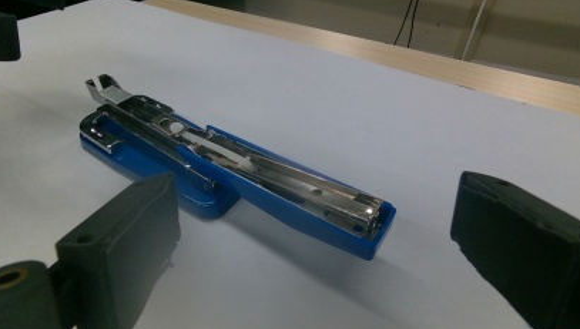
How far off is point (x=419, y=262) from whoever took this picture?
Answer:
Its depth is about 14.7cm.
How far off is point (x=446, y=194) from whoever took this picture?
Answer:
Its depth is about 17.8cm.
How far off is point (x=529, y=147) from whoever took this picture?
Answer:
Its depth is about 20.3cm.
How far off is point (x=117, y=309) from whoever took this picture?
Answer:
Its depth is about 6.0cm.
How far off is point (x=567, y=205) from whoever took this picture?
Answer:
Its depth is about 16.8cm.
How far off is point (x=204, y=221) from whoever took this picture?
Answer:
Its depth is about 16.8cm.
